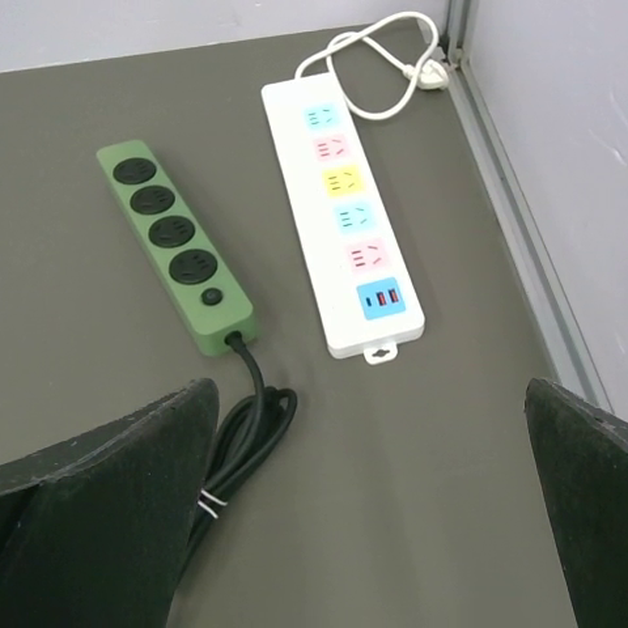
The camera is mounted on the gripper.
the white power strip near (x=368, y=304), width
Give it in mm. Leave out the unit.
79
Say how far the green socket strip near (x=215, y=308) is from the white power strip near (x=368, y=304). Give it in mm. Leave out the unit.
117
